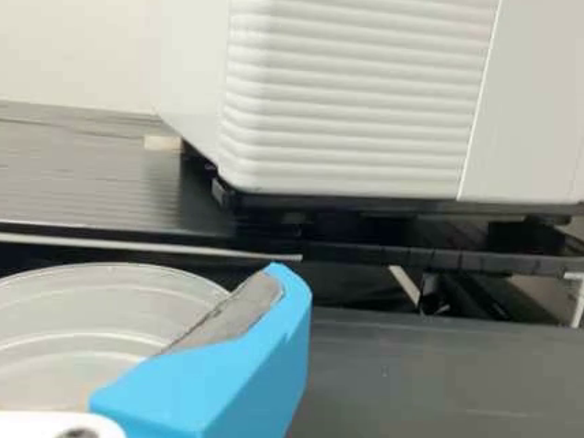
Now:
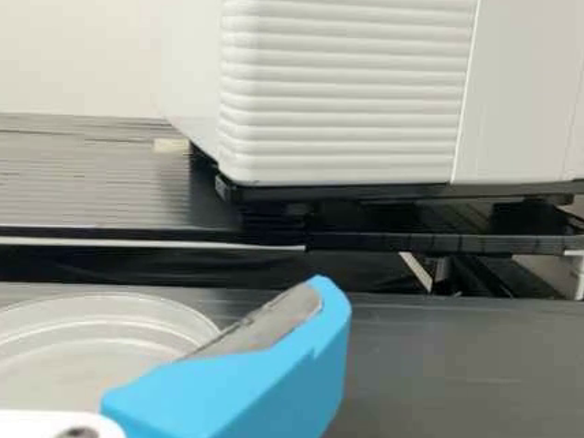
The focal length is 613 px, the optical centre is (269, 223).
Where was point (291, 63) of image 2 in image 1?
[301, 67]
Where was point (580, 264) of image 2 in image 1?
[579, 287]
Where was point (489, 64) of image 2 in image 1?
[503, 79]
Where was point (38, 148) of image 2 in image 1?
[24, 138]
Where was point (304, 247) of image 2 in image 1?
[301, 257]
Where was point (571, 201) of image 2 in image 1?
[568, 221]
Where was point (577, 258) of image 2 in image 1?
[576, 281]
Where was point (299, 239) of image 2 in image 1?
[295, 248]
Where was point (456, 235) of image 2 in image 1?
[456, 252]
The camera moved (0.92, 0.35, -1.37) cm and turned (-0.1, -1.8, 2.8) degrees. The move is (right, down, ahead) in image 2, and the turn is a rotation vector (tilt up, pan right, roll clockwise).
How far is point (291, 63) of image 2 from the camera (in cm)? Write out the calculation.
Match in image 1: (301, 67)
Lens distortion: small
Corrected for the turn = (301, 67) rotated by (0.1, 1.8, -2.8) degrees = (313, 64)
Disparity in x = 313 - 291 = 22 px
Pixels from centre = 313 - 269 = 44 px
Depth = (focal length * move right - pixels from centre * move ahead) / disparity = (613 * 0.92 - 44 * (-1.37)) / 22 = (563.96 - (-60.28)) / 22 = 624.24 / 22 = 28.4 cm
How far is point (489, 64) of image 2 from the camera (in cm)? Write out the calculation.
Match in image 1: (503, 79)
Lens distortion: small
Corrected for the turn = (503, 79) rotated by (0.1, 1.8, -2.8) degrees = (518, 64)
Disparity in x = 518 - 489 = 29 px
Pixels from centre = 518 - 269 = 249 px
Depth = (focal length * move right - pixels from centre * move ahead) / disparity = (613 * 0.92 - 249 * (-1.37)) / 29 = (563.96 - (-341.13)) / 29 = 905.09 / 29 = 31.2 cm
